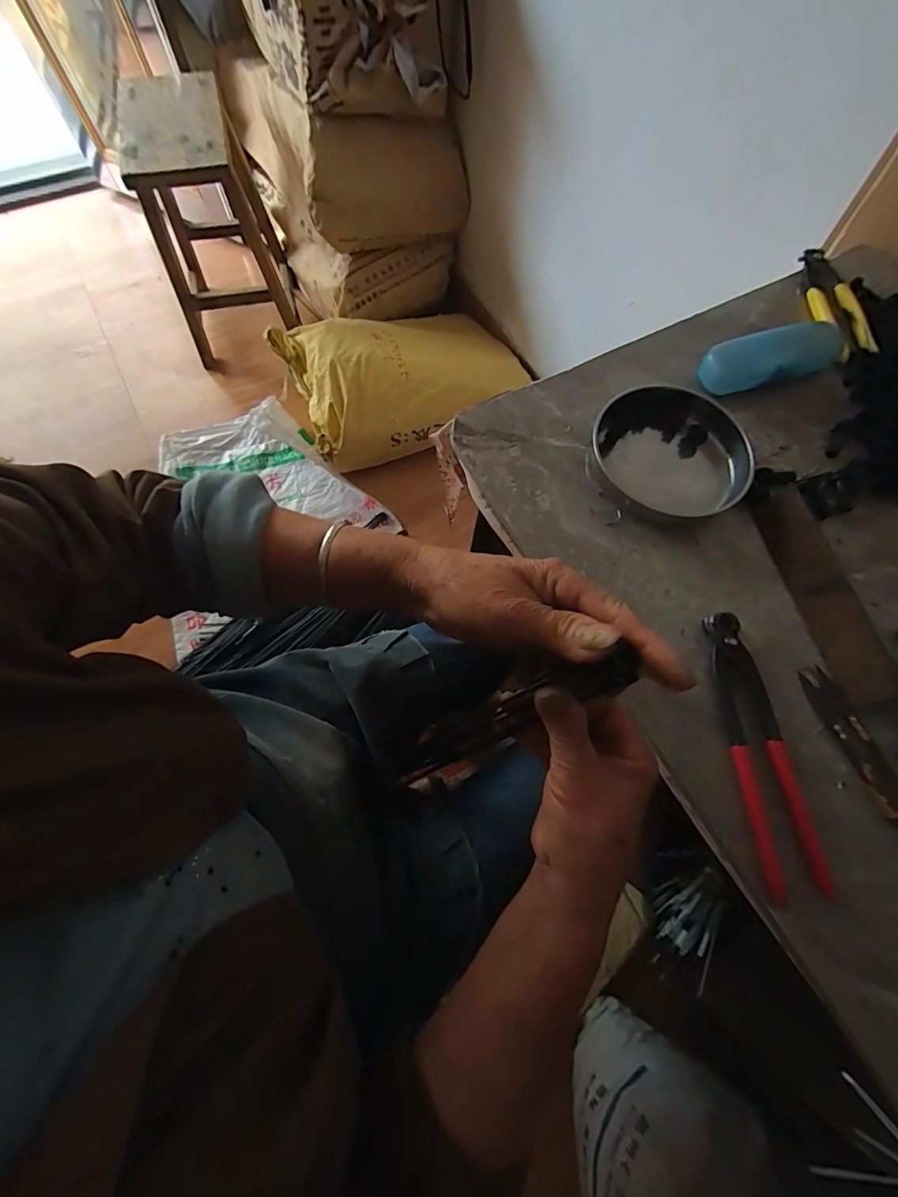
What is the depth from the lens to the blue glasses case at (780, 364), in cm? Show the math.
Edge pixels: (697, 376), (844, 339)
Actual size across the line of sight ≈ 15.3 cm
Size in the image = √((844 − 697)² + (376 − 339)²) = 152 px
Focal length ≈ 450 px
Depth = focal length × actual size ÷ size in the image = 450 × 15.3 ÷ 152 = 45.3 cm
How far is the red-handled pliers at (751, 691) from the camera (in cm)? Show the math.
Edge pixels: (728, 612), (818, 890)
Actual size across the line of sight ≈ 21.6 cm
Size in the image = √((818 − 728)² + (890 − 612)²) = 292 px
Depth = focal length × actual size ÷ size in the image = 450 × 21.6 ÷ 292 = 33.3 cm
